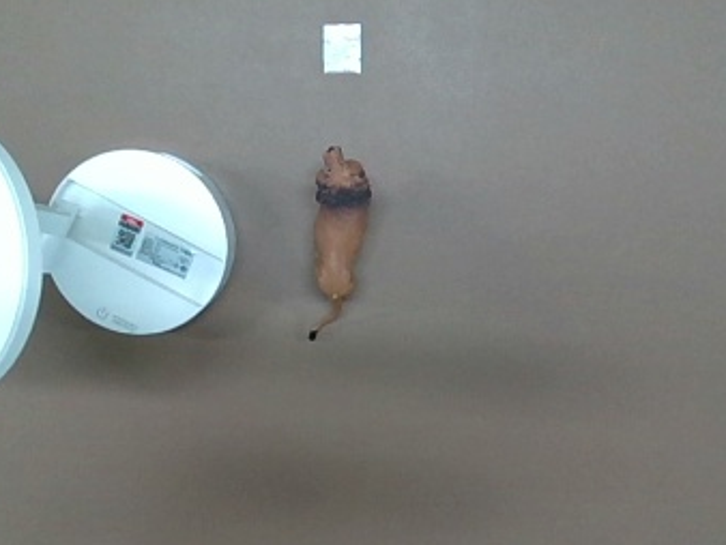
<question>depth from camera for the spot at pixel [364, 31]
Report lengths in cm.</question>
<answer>About 55.0 centimeters</answer>
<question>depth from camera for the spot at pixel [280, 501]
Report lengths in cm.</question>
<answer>About 58.4 centimeters</answer>
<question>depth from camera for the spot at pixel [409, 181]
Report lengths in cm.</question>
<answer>About 56.1 centimeters</answer>
